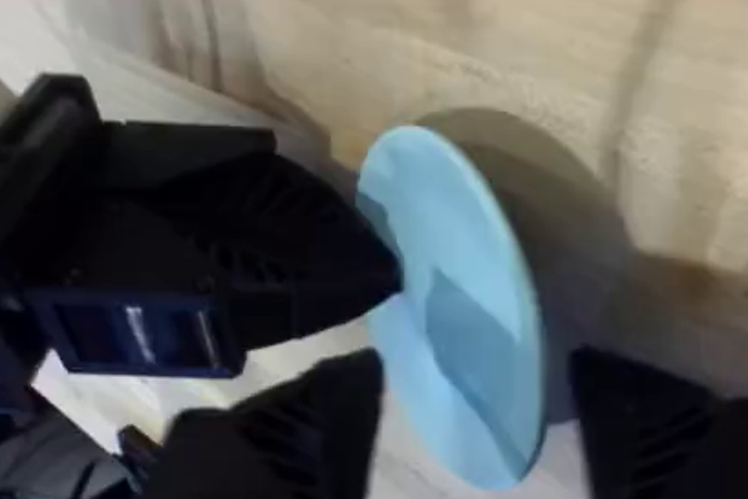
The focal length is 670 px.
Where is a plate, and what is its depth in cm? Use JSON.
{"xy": [459, 307], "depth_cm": 21.0}
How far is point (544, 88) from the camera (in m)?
0.18
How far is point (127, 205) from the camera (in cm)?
20.5
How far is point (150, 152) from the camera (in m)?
0.23
